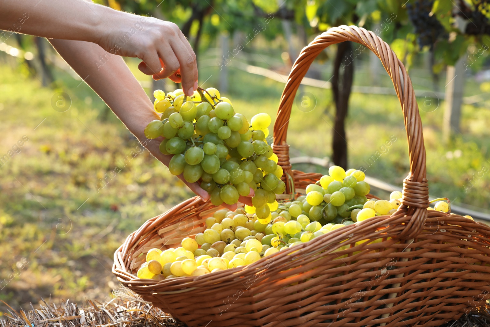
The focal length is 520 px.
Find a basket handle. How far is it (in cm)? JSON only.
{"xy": [406, 103], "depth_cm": 57.8}
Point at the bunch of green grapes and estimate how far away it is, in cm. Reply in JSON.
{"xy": [217, 146], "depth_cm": 64.9}
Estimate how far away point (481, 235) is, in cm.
60.4
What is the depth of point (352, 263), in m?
0.568
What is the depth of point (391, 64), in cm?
59.0
